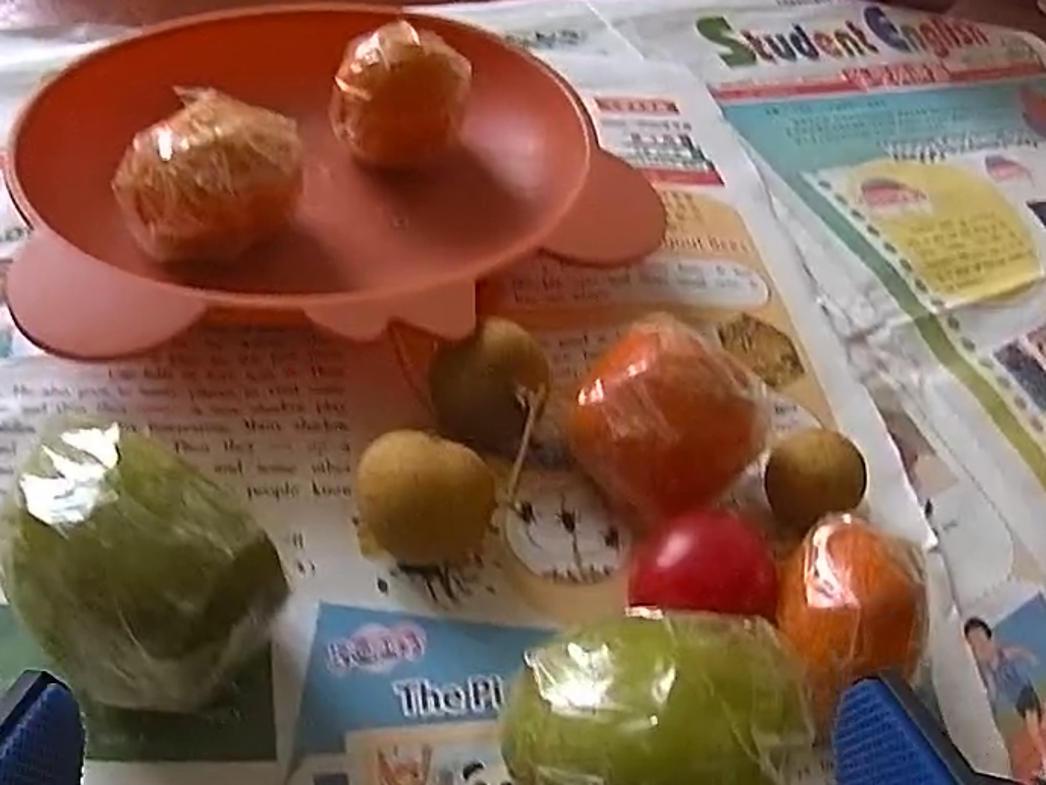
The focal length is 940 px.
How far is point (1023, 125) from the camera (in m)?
0.37
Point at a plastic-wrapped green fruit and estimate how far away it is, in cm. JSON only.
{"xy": [137, 567], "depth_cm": 13.8}
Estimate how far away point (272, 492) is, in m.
0.20
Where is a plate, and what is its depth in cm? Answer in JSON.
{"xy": [374, 252], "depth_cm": 24.0}
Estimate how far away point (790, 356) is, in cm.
24.3
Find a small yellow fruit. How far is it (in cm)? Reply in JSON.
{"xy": [424, 498], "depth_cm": 17.8}
